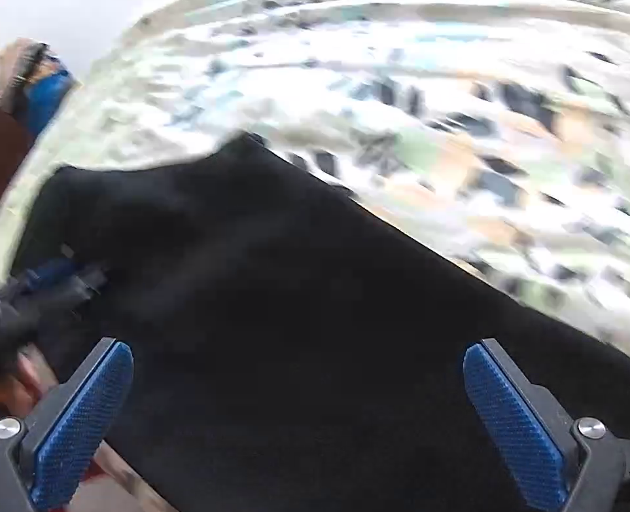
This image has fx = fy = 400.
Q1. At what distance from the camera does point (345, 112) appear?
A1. Maybe 303 mm.

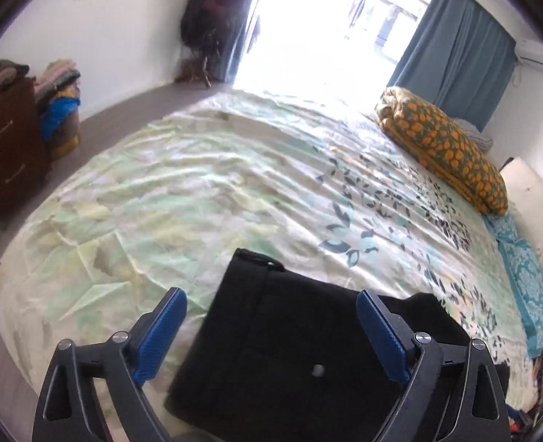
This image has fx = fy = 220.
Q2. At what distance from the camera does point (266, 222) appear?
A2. Maybe 311 mm.

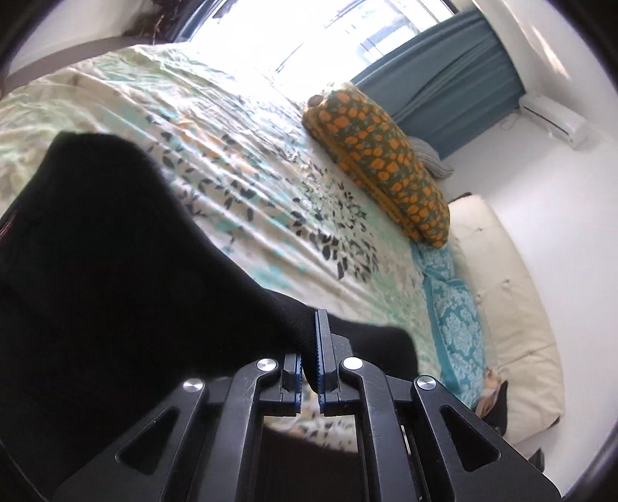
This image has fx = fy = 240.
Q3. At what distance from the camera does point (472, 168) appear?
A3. Maybe 1811 mm.

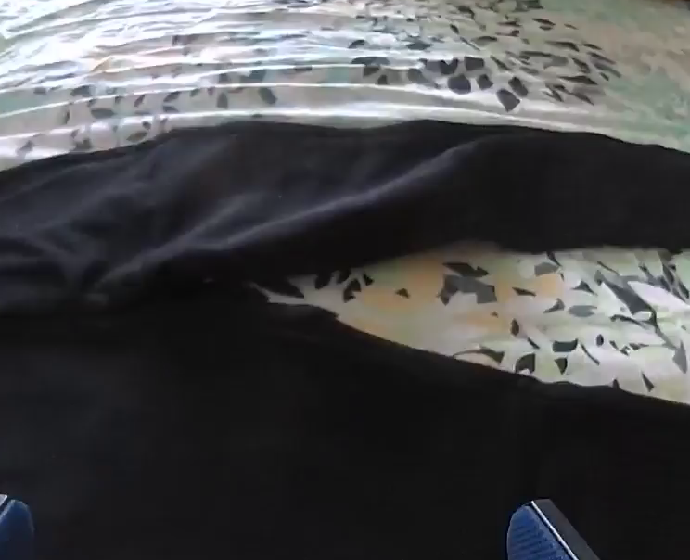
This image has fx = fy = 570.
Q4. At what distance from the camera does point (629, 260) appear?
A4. Maybe 384 mm.

